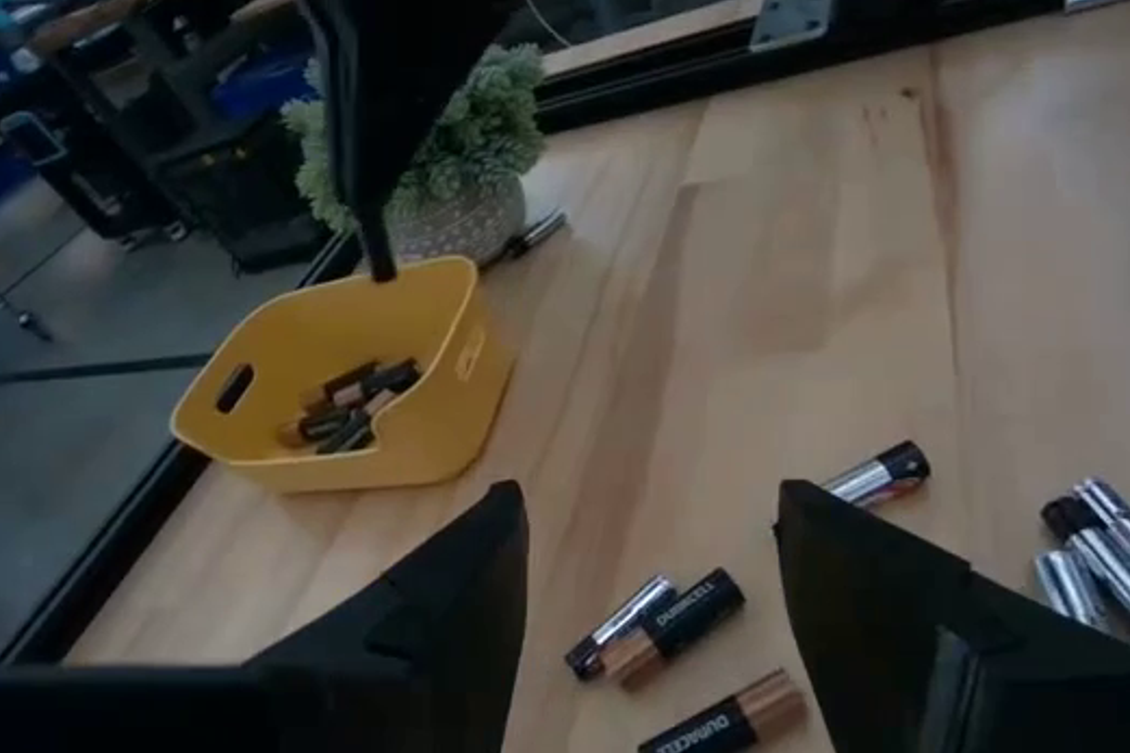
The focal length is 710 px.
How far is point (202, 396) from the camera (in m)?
0.35
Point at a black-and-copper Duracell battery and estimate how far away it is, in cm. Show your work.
Pixel: (636, 656)
Opposite edges: (607, 676), (736, 587)
Span in the image = sqrt((736 - 607)^2 + (676 - 587)^2) = 157 px
Physical span: about 4.8 cm
Depth = focal length * physical span / span in the image = 710 * 4.8 / 157 = 21.7 cm
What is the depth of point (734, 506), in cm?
25.4
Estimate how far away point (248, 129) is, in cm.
245.7
